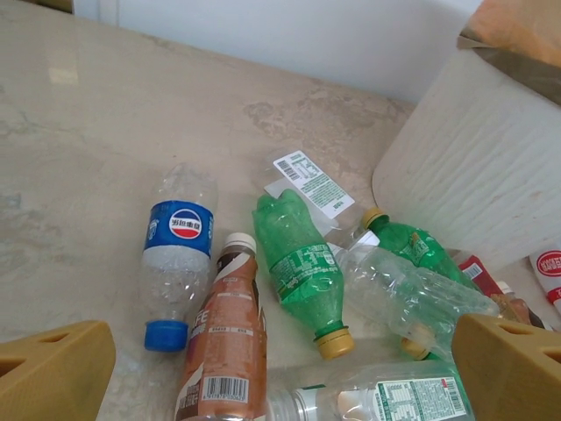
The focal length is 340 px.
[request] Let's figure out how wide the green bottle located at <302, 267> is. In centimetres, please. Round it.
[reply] 6
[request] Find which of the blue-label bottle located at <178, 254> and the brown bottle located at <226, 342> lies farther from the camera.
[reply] blue-label bottle
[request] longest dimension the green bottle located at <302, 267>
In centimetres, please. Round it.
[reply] 15
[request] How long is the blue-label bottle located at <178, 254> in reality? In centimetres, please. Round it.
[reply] 15
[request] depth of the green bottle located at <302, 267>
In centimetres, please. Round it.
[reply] 29
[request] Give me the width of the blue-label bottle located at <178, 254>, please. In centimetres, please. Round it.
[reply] 5
